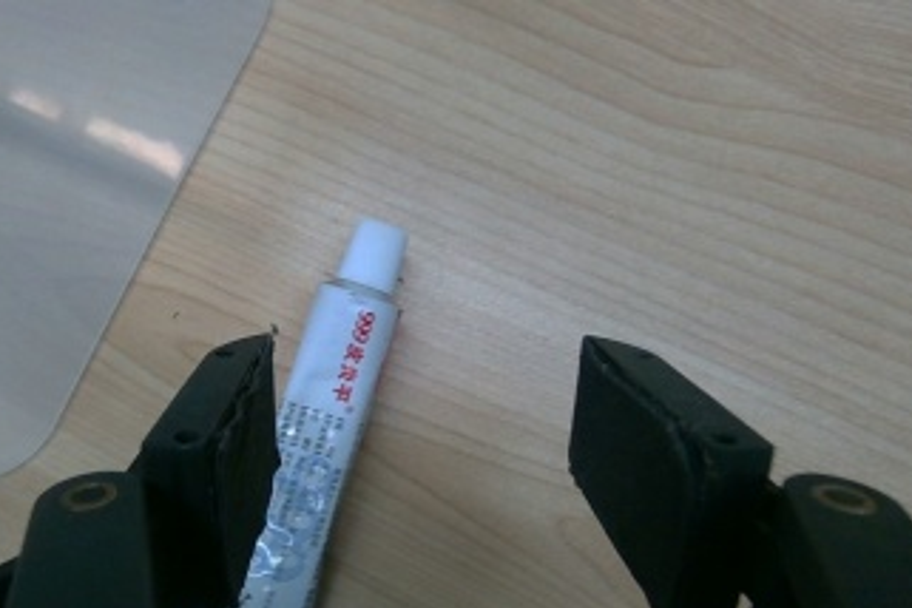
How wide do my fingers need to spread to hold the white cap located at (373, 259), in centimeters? roughly 1.3 cm
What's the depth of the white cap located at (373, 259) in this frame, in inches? roughly 6.3 in
